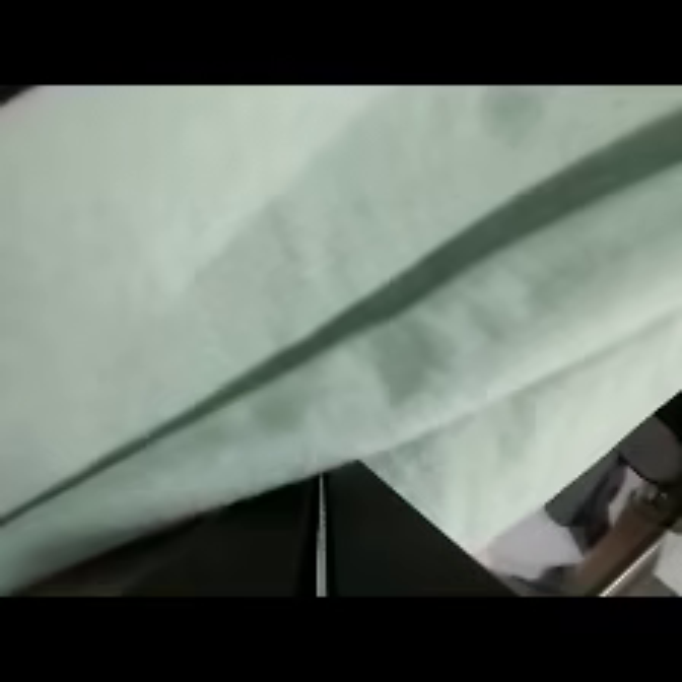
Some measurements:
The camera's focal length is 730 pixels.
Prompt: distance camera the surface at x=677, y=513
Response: about 364 millimetres

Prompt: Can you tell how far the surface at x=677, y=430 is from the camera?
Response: about 340 millimetres

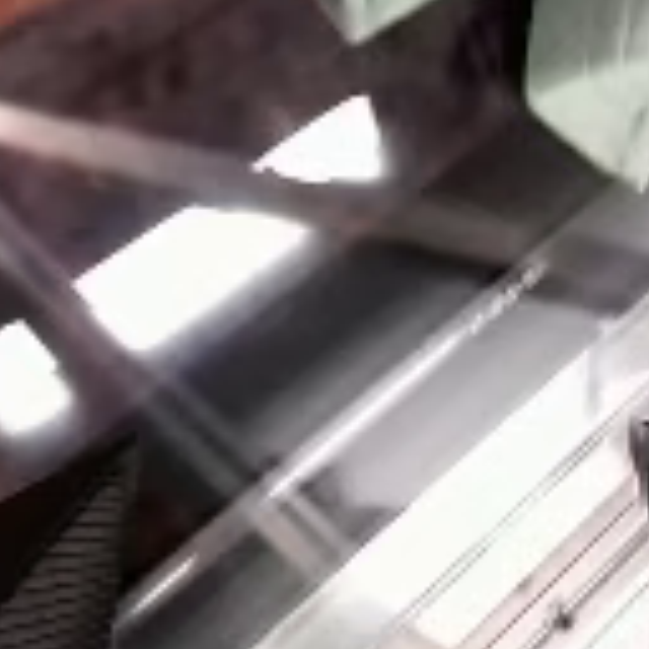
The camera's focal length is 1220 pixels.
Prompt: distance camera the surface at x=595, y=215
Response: about 348 millimetres

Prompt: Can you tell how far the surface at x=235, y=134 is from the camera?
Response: about 268 millimetres

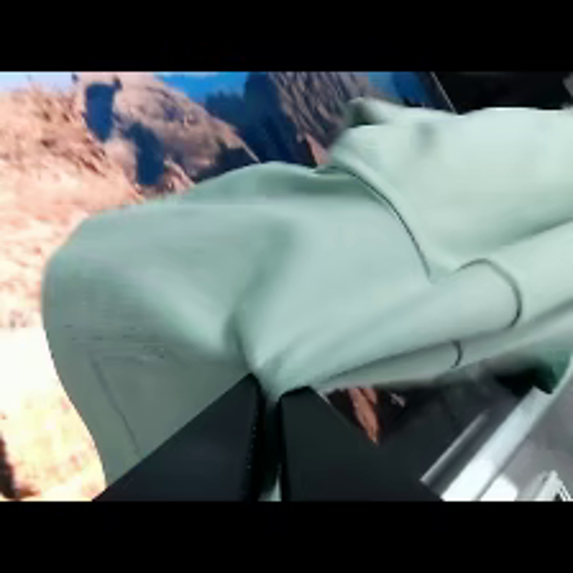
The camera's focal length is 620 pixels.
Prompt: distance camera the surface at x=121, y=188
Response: about 655 millimetres

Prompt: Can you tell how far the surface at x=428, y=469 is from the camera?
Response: about 778 millimetres

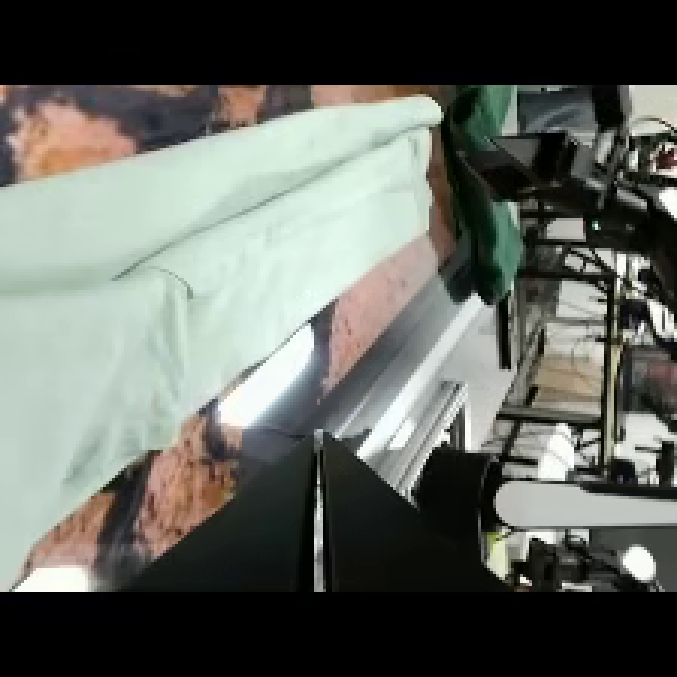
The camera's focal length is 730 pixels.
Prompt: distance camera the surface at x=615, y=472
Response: about 3234 millimetres

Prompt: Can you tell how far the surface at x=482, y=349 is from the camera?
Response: about 1144 millimetres

